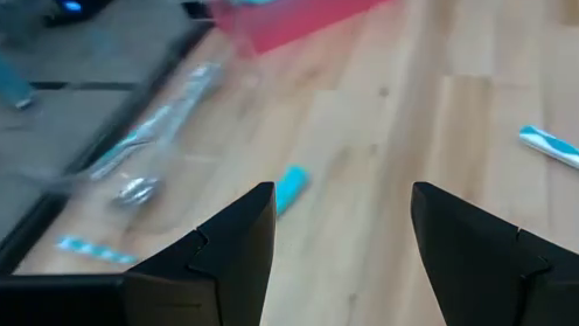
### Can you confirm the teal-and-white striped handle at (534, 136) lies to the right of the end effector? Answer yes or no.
yes

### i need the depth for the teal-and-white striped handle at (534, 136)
approx. 11.8 in

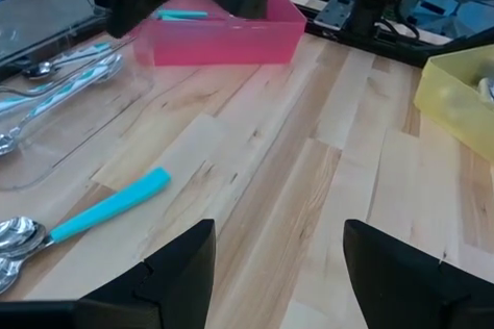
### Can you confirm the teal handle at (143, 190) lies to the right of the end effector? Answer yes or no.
no

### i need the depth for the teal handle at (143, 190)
approx. 12.1 in

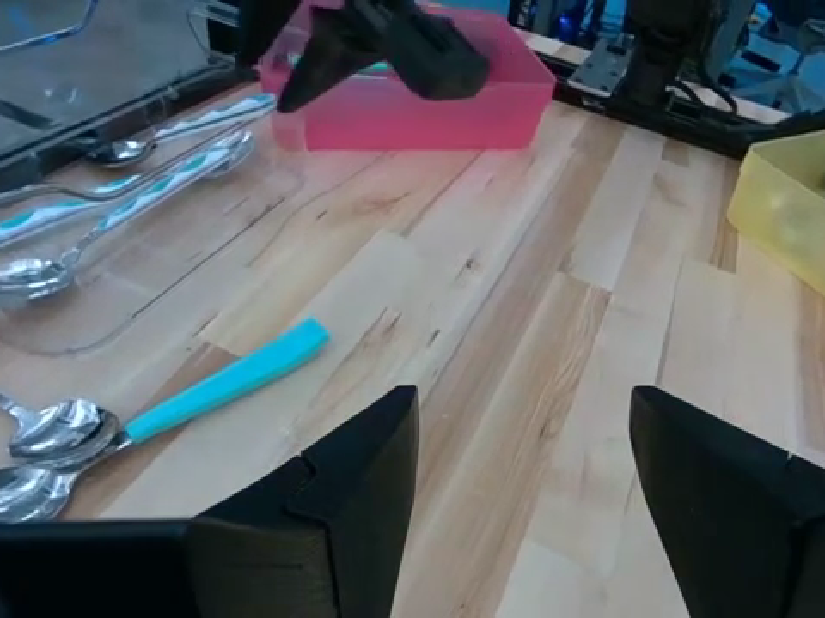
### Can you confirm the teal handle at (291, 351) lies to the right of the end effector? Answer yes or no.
no

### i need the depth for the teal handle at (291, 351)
approx. 12.2 in

